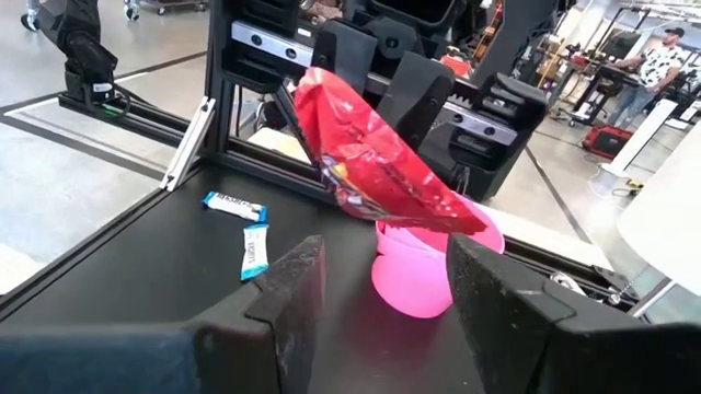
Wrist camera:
Between the red candy packet at (386, 185) and the pink bowl at (410, 273), the end effector is closest to the red candy packet.
